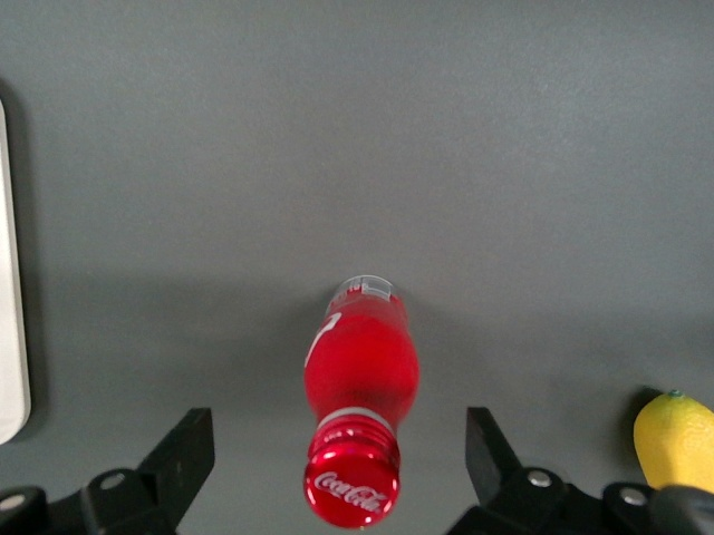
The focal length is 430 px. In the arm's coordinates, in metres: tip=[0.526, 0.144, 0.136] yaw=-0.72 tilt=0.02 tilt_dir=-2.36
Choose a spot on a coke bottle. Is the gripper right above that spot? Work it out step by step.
Coke bottle: at (359, 379)
Spot straight below the gripper: (335, 415)
Error right in the picture ≈ 0.009 m
Error up in the picture ≈ 0.013 m
Picture right, in the arm's axes = (cos(yaw), sin(yaw)) = (cos(-0.72), sin(-0.72)) = (0.752, -0.659)
Picture up, in the arm's axes = (-sin(yaw), cos(yaw)) = (0.659, 0.752)
Move = error right × picture right + error up × picture up = 0.009 × (0.752, -0.659) + 0.013 × (0.659, 0.752) = (0.015, 0.004) m
Target = tip + move = (0.526, 0.144) + (0.015, 0.004) = (0.541, 0.148) m
Distance to move = √(0.015² + 0.004²) = 0.016 m
Lined up (within 0.02 m)? 0.016 < 0.02, so yes
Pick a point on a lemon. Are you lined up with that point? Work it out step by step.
Lemon: at (677, 441)
Spot straight below the gripper: (335, 415)
Error right in the picture ≈ 0.201 m
Error up in the picture ≈ -0.073 m
Picture right, in the arm's axes = (cos(yaw), sin(yaw)) = (cos(-0.72), sin(-0.72)) = (0.752, -0.659)
Picture up, in the arm's axes = (-sin(yaw), cos(yaw)) = (0.659, 0.752)
Move = error right × picture right + error up × picture up = 0.201 × (0.752, -0.659) + (-0.073) × (0.659, 0.752) = (0.103, -0.187) m
Target = tip + move = (0.526, 0.144) + (0.103, -0.187) = (0.629, -0.043) m
Distance to move = √(0.103² + (-0.187)²) = 0.213 m
Lined up (within 0.02 m)? 0.213 ≥ 0.02, so no
